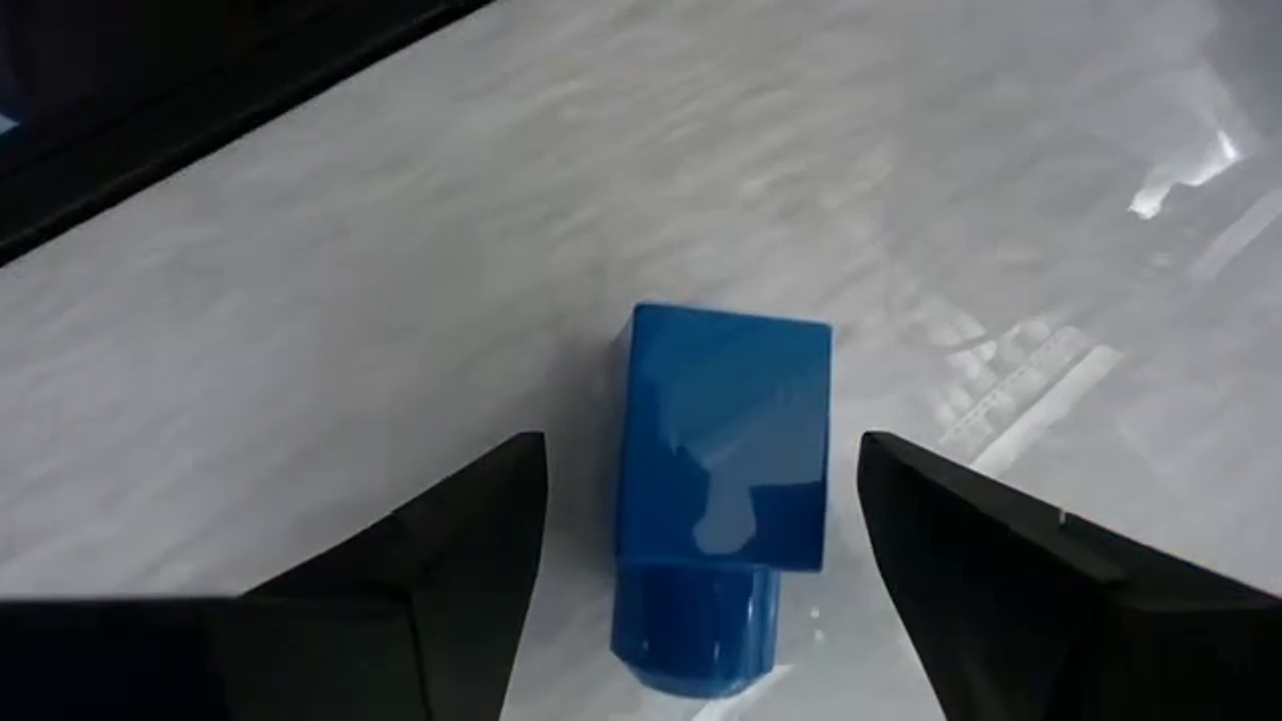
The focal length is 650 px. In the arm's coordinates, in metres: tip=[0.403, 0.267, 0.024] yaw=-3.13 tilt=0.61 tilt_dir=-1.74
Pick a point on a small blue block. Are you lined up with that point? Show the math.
Small blue block: at (722, 451)
Where the gripper would land if it went straight down: (701, 469)
Error right in the image ≈ 0.000 m
Error up in the image ≈ 0.002 m
Image right, in the arm's axes = (cos(yaw), sin(yaw)) = (cos(-3.13), sin(-3.13)) = (-1.000, -0.012)
Image up, in the arm's axes = (-sin(yaw), cos(yaw)) = (0.012, -1.000)
Move = error right × image right + error up × image up = 0.000 × (-1.000, -0.012) + 0.002 × (0.012, -1.000) = (0.000, -0.002) m
Goal = tip + move = (0.403, 0.267) + (0.000, -0.002) = (0.403, 0.265) m
Distance to move = √(0.000² + (-0.002)²) = 0.002 m
Lined up (within 0.02 m)? 0.002 < 0.02, so yes
